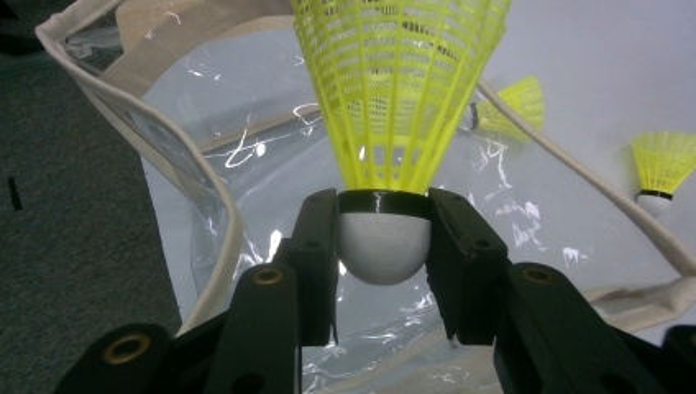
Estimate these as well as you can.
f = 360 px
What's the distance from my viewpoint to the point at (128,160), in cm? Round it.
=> 103 centimeters
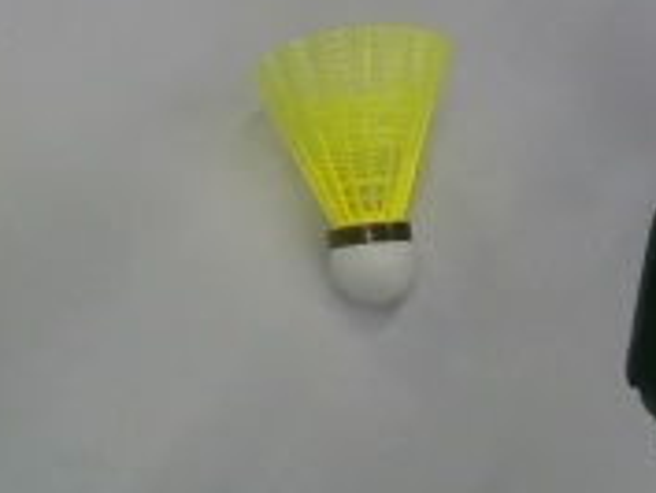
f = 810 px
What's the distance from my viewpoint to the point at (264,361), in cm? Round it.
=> 25 centimeters
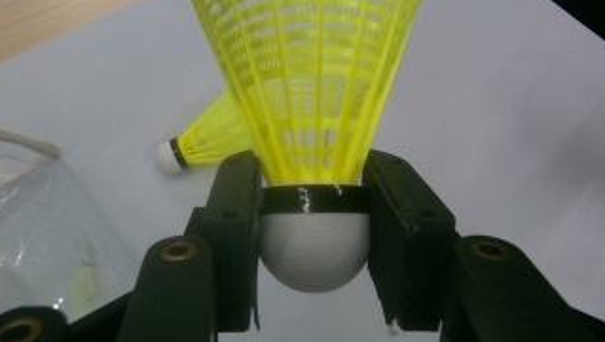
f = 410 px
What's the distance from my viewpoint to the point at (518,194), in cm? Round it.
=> 40 centimeters
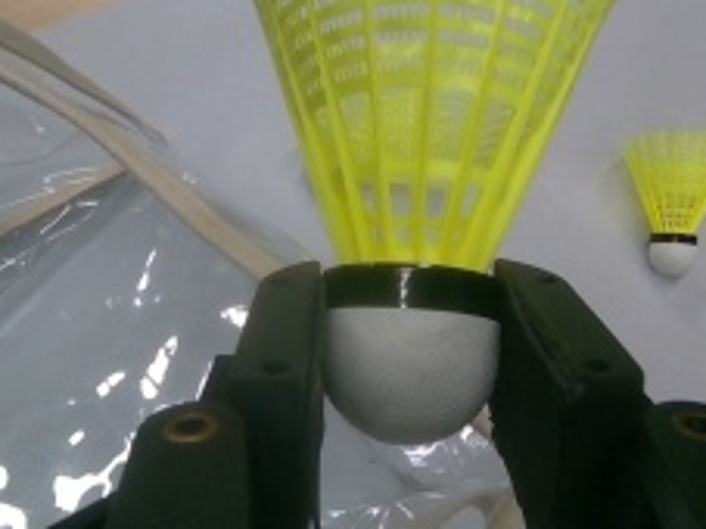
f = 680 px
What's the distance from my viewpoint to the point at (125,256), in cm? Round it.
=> 36 centimeters
